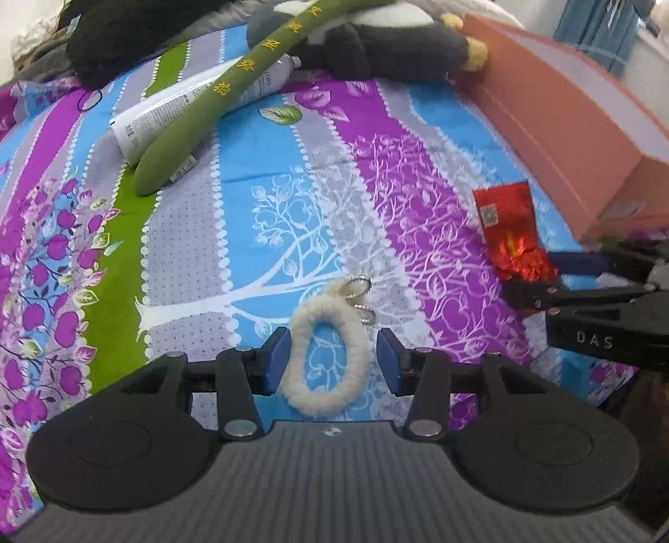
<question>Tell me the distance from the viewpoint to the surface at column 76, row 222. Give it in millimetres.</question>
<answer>The distance between the lens and the surface at column 76, row 222 is 214 millimetres.</answer>
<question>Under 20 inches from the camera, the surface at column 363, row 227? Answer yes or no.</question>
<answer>yes</answer>
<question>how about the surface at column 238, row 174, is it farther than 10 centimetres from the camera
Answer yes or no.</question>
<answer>yes</answer>
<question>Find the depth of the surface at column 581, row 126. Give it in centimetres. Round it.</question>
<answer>In this image, the depth of the surface at column 581, row 126 is roughly 20 centimetres.</answer>
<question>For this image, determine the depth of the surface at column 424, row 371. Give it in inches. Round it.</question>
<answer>In camera coordinates, the surface at column 424, row 371 has a depth of 3 inches.</answer>
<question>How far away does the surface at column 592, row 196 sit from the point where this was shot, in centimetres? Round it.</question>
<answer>Looking through the camera, the surface at column 592, row 196 is about 21 centimetres away.</answer>
